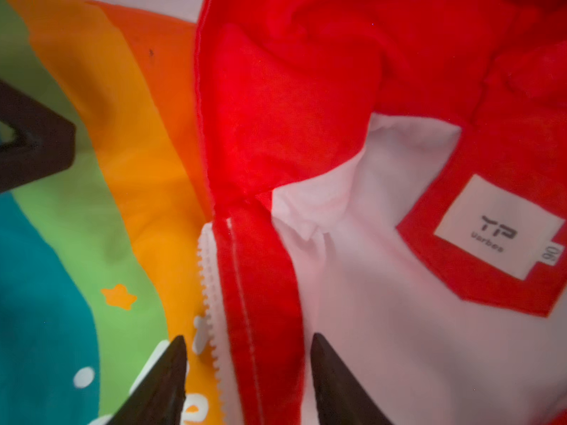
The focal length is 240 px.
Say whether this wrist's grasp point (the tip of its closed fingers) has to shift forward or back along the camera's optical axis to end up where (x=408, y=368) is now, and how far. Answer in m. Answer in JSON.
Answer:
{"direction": "forward", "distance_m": 0.024}

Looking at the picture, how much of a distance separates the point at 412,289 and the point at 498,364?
0.161 feet

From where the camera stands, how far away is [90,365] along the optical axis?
9.8 centimetres

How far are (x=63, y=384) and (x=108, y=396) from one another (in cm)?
2.0

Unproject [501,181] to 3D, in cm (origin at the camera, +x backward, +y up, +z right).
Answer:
(-12.8, 1.4, 10.2)

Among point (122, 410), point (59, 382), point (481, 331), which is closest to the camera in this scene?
point (122, 410)

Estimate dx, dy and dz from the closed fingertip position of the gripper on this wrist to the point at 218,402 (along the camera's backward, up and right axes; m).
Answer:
(-0.007, -0.027, -0.017)

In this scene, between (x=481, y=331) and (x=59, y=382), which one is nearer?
(x=59, y=382)

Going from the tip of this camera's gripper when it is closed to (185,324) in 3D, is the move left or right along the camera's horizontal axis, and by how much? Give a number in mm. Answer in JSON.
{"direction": "left", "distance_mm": 33}

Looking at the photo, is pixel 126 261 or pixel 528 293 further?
pixel 528 293

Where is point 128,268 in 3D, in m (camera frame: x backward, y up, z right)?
(-0.101, -0.024, -0.072)

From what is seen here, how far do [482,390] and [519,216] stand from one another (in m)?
0.078

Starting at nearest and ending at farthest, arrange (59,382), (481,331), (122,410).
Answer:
(122,410) → (59,382) → (481,331)

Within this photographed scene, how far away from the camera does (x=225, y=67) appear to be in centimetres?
10.7

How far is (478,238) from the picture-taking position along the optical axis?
0.128 meters

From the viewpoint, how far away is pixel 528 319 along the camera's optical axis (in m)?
0.131

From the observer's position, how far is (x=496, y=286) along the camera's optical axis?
0.418 ft

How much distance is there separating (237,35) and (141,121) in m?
0.057

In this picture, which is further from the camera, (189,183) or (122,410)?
(189,183)

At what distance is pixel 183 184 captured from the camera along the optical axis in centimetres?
10.6

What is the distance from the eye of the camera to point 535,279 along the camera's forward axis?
0.129 metres

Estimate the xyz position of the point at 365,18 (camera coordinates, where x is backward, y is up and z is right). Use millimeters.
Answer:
(-126, 91, 40)

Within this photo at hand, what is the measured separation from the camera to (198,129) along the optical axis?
0.105 metres

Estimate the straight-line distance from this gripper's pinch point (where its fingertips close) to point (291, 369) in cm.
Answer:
2.0

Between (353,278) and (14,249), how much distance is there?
157 millimetres

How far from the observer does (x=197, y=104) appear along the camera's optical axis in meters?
0.105
